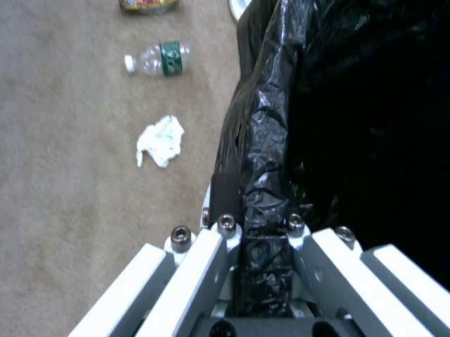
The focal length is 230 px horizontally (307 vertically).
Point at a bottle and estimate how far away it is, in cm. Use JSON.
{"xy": [168, 59], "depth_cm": 59.2}
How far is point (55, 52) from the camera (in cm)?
58.8
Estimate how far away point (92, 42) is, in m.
0.62
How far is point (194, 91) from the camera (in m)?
0.63
